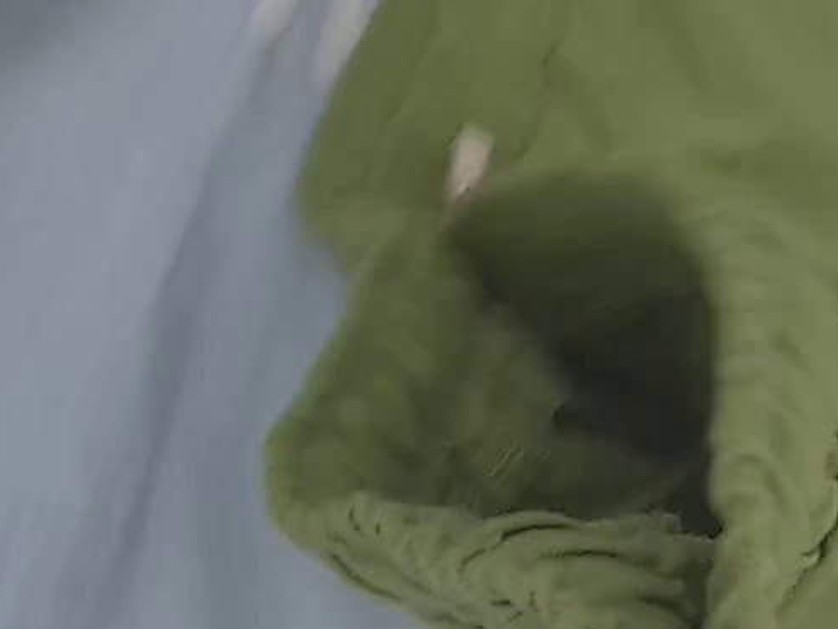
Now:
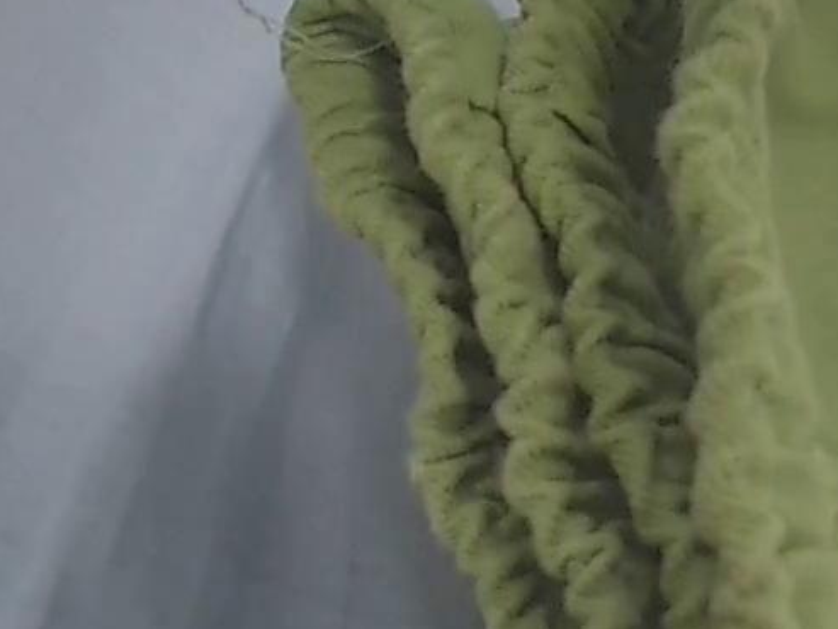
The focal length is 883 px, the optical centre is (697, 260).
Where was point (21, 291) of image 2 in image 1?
out of view
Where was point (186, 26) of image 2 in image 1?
out of view
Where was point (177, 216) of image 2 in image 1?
out of view
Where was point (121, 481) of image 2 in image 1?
out of view
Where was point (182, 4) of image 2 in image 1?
out of view
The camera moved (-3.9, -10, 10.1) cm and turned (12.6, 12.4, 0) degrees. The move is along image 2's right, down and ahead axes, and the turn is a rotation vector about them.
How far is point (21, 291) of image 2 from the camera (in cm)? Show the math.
In image 1: out of view, so can't triangulate
Estimated depth ≈ 8.8 cm
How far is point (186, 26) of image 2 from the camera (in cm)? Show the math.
In image 1: out of view, so can't triangulate
Estimated depth ≈ 11.1 cm
